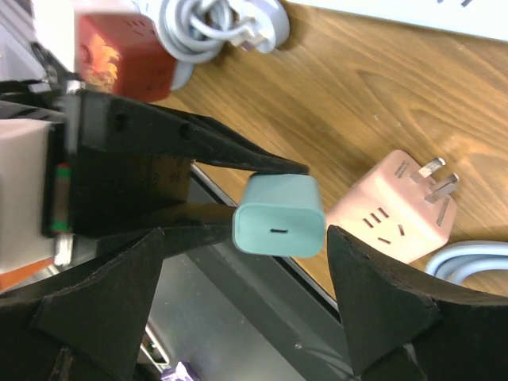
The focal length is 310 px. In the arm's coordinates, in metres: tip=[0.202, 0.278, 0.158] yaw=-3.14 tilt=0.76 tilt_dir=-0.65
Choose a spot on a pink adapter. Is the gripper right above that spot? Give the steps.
Pink adapter: pixel (401, 212)
Going straight down, the gripper lands at: (246, 232)
Gap right in the picture ≈ 0.052 m
Gap up in the picture ≈ -0.007 m (measured in the arm's xy plane; from this camera angle, the point appears above the landing spot)
Picture right, in the arm's axes = (cos(yaw), sin(yaw)) = (cos(-3.14), sin(-3.14)) = (-1.000, -0.002)
Picture up, in the arm's axes = (-sin(yaw), cos(yaw)) = (0.002, -1.000)
Move = gap right * picture right + gap up * picture up = 0.052 * (-1.000, -0.002) + (-0.007) * (0.002, -1.000) = (-0.052, 0.007) m
Goal = tip + move = (0.202, 0.278) + (-0.052, 0.007) = (0.150, 0.285) m
Length of the move = sqrt((-0.052)^2 + 0.007^2) = 0.052 m
Lined up (within 0.02 m)? 0.052 >= 0.02, so no
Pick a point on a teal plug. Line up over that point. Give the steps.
Teal plug: pixel (279, 220)
Going straight down, the gripper lands at: (246, 232)
Gap right in the picture ≈ 0.013 m
Gap up in the picture ≈ 0.006 m
Picture right, in the arm's axes = (cos(yaw), sin(yaw)) = (cos(-3.14), sin(-3.14)) = (-1.000, -0.002)
Picture up, in the arm's axes = (-sin(yaw), cos(yaw)) = (0.002, -1.000)
Move = gap right * picture right + gap up * picture up = 0.013 * (-1.000, -0.002) + 0.006 * (0.002, -1.000) = (-0.013, -0.006) m
Goal = tip + move = (0.202, 0.278) + (-0.013, -0.006) = (0.189, 0.272) m
Length of the move = sqrt((-0.013)^2 + (-0.006)^2) = 0.014 m
Lined up already (within 0.02 m)? 0.014 < 0.02, so yes
